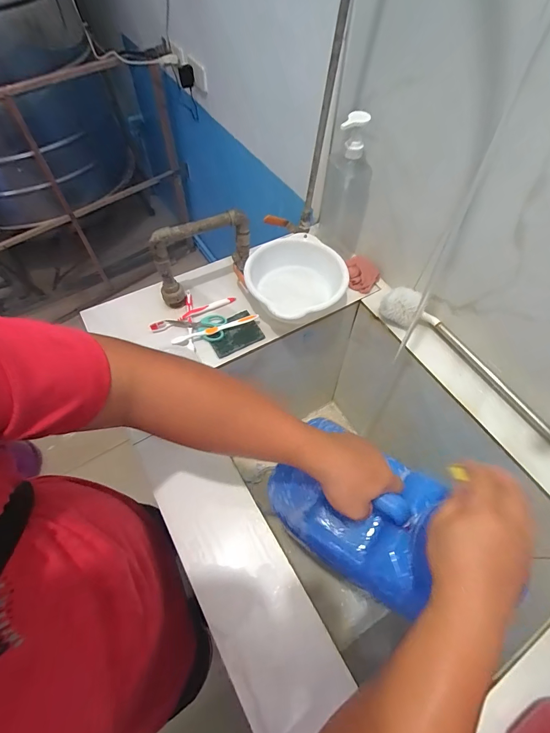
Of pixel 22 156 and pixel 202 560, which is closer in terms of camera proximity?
pixel 202 560

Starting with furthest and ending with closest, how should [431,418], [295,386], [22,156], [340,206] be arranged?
[22,156], [295,386], [340,206], [431,418]

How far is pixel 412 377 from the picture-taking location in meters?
0.68

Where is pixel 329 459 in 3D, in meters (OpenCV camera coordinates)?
(0.059, 0.101, 0.356)

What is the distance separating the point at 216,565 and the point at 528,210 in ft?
2.18

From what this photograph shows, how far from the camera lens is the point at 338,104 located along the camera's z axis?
672mm

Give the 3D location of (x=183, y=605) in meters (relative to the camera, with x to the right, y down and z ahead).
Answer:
(-0.151, 0.395, 0.538)

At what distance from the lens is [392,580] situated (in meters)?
0.41

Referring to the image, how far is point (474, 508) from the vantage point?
31.9 cm

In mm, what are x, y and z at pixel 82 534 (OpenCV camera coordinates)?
(-200, 176, 341)

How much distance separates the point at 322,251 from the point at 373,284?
5.60 inches

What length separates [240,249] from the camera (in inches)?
26.96

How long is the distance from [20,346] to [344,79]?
2.326 ft

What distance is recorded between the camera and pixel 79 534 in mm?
338

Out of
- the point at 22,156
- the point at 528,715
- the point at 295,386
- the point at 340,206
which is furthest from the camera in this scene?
the point at 22,156

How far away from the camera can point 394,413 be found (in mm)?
749

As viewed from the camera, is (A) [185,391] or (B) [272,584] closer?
(A) [185,391]

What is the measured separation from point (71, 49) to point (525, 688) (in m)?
2.17

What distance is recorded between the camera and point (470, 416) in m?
0.59

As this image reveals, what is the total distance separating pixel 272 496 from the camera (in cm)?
47.8

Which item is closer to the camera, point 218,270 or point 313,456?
point 313,456

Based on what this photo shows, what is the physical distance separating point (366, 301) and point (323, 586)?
26.55 inches

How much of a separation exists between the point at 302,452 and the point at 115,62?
161.3cm
